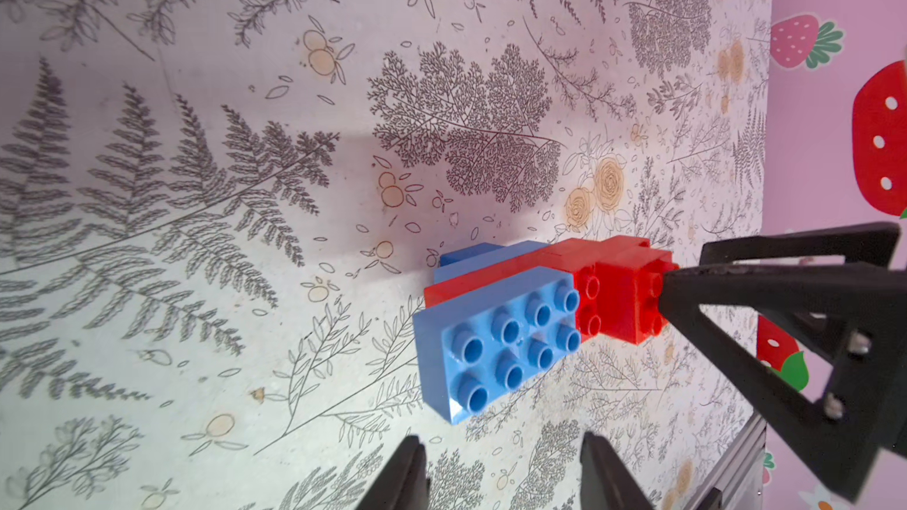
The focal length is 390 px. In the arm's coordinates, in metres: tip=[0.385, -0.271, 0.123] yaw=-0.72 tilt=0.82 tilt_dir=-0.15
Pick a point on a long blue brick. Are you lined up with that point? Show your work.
Long blue brick: pixel (503, 349)
Going straight down, the gripper lands at: (429, 394)
Gap right in the picture ≈ 0.026 m
Gap up in the picture ≈ 0.008 m
Picture right, in the arm's axes = (cos(yaw), sin(yaw)) = (cos(-0.72), sin(-0.72)) = (0.752, -0.659)
Picture up, in the arm's axes = (-sin(yaw), cos(yaw)) = (0.659, 0.752)
Move = gap right · picture right + gap up · picture up = 0.026 · (0.752, -0.659) + 0.008 · (0.659, 0.752) = (0.025, -0.011) m
Goal = tip + move = (0.385, -0.271) + (0.025, -0.011) = (0.410, -0.282) m
Length of the move = √(0.025² + (-0.011)²) = 0.027 m
Lined up (within 0.02 m)? 0.027 ≥ 0.02, so no
